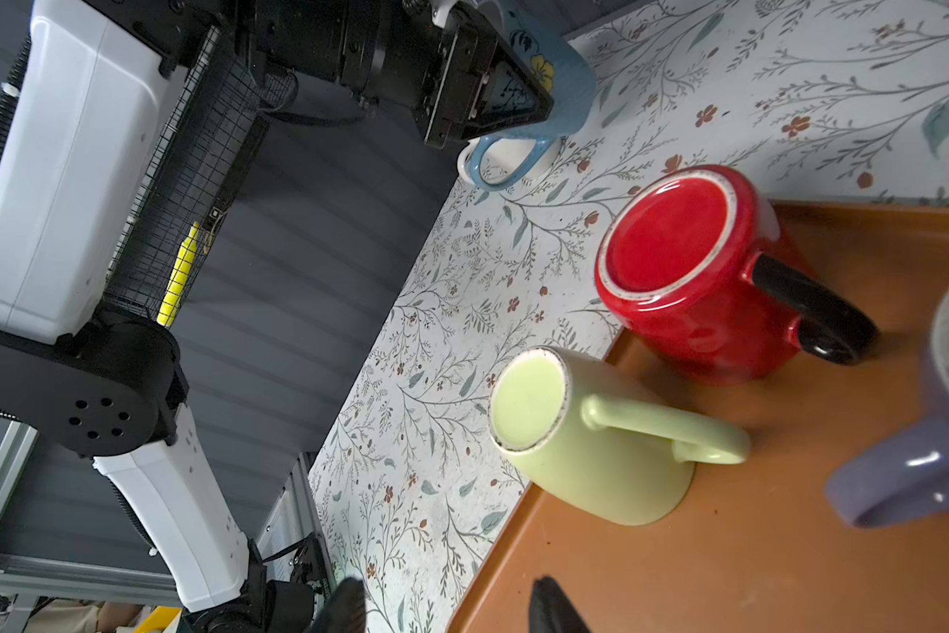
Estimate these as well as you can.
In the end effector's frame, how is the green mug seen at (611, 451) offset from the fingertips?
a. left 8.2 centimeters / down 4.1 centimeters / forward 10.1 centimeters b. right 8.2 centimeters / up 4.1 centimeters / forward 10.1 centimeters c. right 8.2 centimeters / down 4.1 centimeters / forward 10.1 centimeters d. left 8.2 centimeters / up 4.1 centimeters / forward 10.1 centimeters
c
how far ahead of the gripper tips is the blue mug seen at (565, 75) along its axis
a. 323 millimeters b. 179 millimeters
a
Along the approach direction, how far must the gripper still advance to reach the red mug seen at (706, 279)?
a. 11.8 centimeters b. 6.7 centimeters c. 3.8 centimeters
a
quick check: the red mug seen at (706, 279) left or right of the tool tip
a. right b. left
a
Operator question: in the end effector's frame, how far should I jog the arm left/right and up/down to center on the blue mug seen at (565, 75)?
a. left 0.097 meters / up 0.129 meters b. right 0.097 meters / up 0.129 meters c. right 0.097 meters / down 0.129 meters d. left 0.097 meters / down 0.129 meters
b
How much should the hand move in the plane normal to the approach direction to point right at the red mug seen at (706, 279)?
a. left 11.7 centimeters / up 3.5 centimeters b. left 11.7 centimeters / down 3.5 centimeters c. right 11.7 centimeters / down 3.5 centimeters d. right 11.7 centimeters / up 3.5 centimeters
d
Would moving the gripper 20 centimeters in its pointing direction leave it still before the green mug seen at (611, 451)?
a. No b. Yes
a
